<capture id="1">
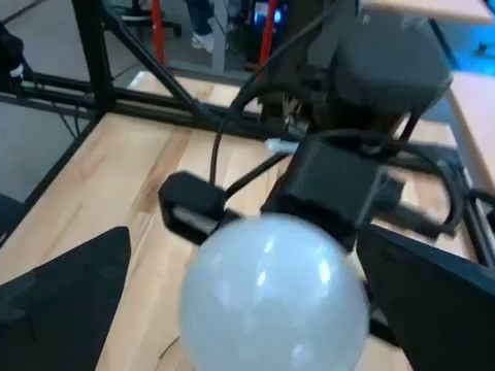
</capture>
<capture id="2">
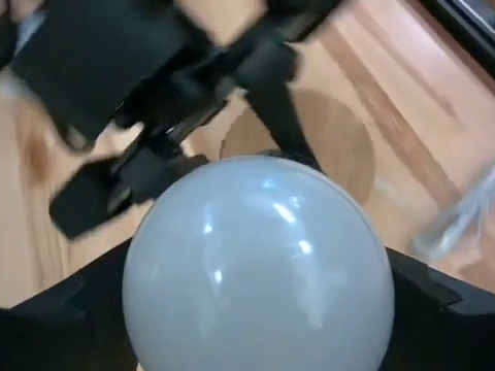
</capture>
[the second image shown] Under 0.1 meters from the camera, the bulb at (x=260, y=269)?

Yep.

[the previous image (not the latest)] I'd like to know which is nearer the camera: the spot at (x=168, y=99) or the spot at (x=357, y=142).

The spot at (x=357, y=142).

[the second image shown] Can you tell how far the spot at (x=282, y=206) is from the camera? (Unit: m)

0.070 meters.

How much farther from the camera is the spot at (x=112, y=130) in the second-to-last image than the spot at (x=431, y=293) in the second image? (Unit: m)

0.623 meters.

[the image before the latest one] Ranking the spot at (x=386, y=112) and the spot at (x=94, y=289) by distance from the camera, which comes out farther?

The spot at (x=386, y=112).

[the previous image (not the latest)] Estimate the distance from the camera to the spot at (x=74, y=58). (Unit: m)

2.370 meters.

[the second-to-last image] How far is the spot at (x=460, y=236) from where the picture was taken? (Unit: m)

0.612 meters.

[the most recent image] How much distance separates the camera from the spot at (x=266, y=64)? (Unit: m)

0.143 meters.

